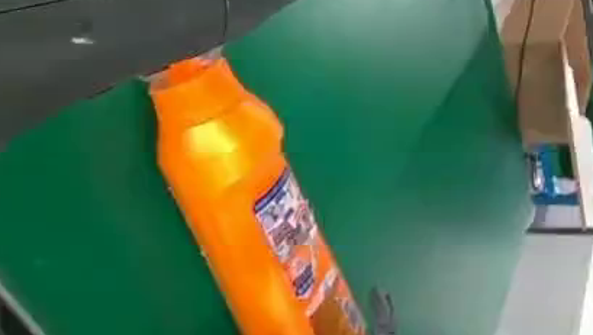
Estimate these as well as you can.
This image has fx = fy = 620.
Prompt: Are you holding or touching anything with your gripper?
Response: The top end of an orange bottle is up against the dark grey part at the upper left, but it isn't clear whether it's being gripped.

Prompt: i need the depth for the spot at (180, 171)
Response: 38.0 cm

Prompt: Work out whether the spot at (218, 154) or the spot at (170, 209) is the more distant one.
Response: the spot at (170, 209)

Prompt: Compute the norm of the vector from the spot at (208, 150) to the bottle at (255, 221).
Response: 5.3 cm

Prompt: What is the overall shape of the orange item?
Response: Long and rounded, narrower at one end

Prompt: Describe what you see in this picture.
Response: A bright orange bottle with a printed label lies over a green surface, with a dark grey object at the upper left and an open brown box at the right edge.

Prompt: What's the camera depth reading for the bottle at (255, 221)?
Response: 39.0 cm

